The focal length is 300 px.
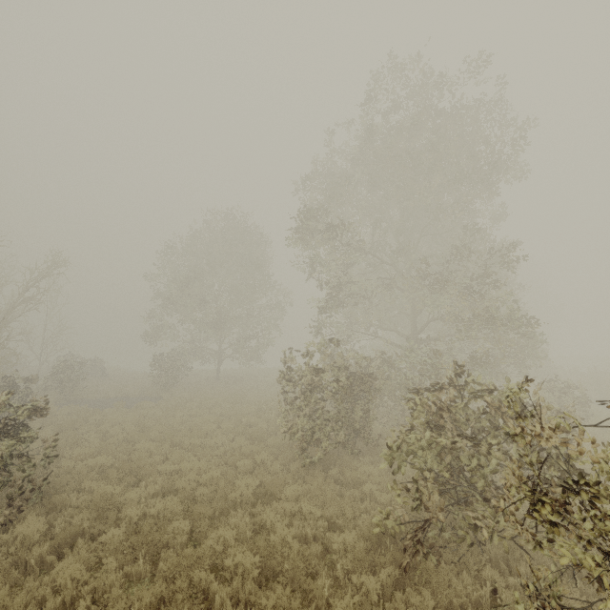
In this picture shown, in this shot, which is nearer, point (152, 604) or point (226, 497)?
point (152, 604)

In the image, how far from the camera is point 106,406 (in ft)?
64.6

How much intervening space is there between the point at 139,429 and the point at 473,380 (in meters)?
13.4

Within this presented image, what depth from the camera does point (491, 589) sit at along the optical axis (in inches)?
213

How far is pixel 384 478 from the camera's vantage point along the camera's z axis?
8688 mm

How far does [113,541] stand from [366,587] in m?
4.95

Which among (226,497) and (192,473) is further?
(192,473)

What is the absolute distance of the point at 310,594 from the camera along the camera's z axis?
4934 mm

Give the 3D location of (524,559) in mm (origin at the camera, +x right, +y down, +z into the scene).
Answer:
(4170, 4839, 5789)

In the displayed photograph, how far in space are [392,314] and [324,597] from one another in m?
22.5

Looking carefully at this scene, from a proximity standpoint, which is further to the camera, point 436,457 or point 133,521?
point 133,521

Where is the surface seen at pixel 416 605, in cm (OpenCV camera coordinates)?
(179, 486, 493)

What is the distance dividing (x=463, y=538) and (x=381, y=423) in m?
9.97

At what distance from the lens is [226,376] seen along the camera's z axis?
96.3 ft

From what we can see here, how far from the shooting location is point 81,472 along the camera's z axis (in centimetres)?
888

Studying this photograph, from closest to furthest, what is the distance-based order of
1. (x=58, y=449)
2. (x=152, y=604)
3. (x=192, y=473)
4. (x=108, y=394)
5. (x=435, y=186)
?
(x=152, y=604)
(x=192, y=473)
(x=58, y=449)
(x=435, y=186)
(x=108, y=394)

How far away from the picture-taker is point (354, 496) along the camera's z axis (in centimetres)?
833

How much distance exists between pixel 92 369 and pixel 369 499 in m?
30.9

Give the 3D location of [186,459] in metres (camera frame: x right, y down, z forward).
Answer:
(-4.13, 5.39, 10.61)

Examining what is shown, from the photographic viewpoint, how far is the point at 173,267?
25609mm

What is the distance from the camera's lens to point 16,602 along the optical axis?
4.79 metres

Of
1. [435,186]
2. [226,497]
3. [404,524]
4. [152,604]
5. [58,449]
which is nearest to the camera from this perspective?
[152,604]

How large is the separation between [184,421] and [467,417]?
1323 centimetres
